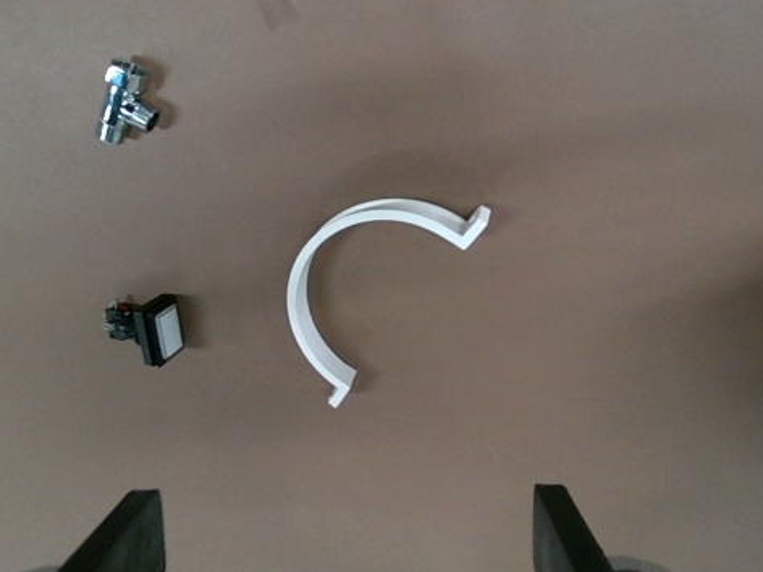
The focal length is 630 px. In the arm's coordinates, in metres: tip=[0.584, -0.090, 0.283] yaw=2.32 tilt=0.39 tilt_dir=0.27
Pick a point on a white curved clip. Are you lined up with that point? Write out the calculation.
White curved clip: at (299, 291)
Where the gripper would land: (456, 175)
Gap right in the picture ≈ -0.113 m
Gap up in the picture ≈ -0.090 m
Picture right, in the arm's axes = (cos(yaw), sin(yaw)) = (cos(2.32), sin(2.32)) = (-0.681, 0.732)
Picture up, in the arm's axes = (-sin(yaw), cos(yaw)) = (-0.732, -0.681)
Move = gap right · picture right + gap up · picture up = -0.113 · (-0.681, 0.732) + (-0.090) · (-0.732, -0.681) = (0.143, -0.021) m
Target = tip + move = (0.584, -0.090) + (0.143, -0.021) = (0.727, -0.111) m
Distance to move = √(0.143² + (-0.021)²) = 0.145 m
Lined up (within 0.02 m)? 0.145 ≥ 0.02, so no
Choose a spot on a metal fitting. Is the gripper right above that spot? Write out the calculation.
Metal fitting: at (125, 104)
Where the gripper would land: (456, 175)
Gap right in the picture ≈ -0.227 m
Gap up in the picture ≈ 0.046 m
Picture right, in the arm's axes = (cos(yaw), sin(yaw)) = (cos(2.32), sin(2.32)) = (-0.681, 0.732)
Picture up, in the arm's axes = (-sin(yaw), cos(yaw)) = (-0.732, -0.681)
Move = gap right · picture right + gap up · picture up = -0.227 · (-0.681, 0.732) + 0.046 · (-0.732, -0.681) = (0.121, -0.197) m
Target = tip + move = (0.584, -0.090) + (0.121, -0.197) = (0.705, -0.287) m
Distance to move = √(0.121² + (-0.197)²) = 0.231 m
Lined up (within 0.02 m)? 0.231 ≥ 0.02, so no
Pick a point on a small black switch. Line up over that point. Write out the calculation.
Small black switch: at (154, 327)
Where the gripper would land: (456, 175)
Gap right in the picture ≈ -0.227 m
Gap up in the picture ≈ -0.121 m
Picture right, in the arm's axes = (cos(yaw), sin(yaw)) = (cos(2.32), sin(2.32)) = (-0.681, 0.732)
Picture up, in the arm's axes = (-sin(yaw), cos(yaw)) = (-0.732, -0.681)
Move = gap right · picture right + gap up · picture up = -0.227 · (-0.681, 0.732) + (-0.121) · (-0.732, -0.681) = (0.243, -0.084) m
Target = tip + move = (0.584, -0.090) + (0.243, -0.084) = (0.827, -0.174) m
Distance to move = √(0.243² + (-0.084)²) = 0.257 m
Lined up before the move (within 0.02 m)? 0.257 ≥ 0.02, so no
